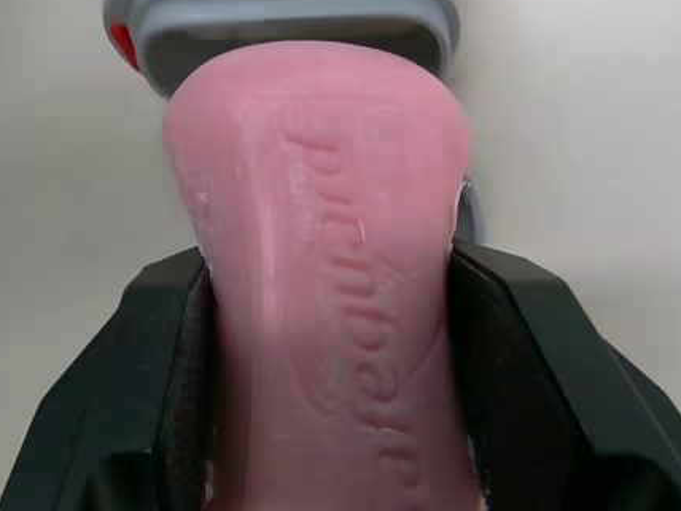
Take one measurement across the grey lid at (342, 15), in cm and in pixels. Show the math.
Physical span ≈ 6.1 cm
Edges: (130, 33), (457, 6)
Span in pixels = √((457 - 130)² + (33 - 6)²) = 328 px
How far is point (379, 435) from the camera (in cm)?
7.6
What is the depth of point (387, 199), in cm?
8.5
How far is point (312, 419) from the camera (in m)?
0.08
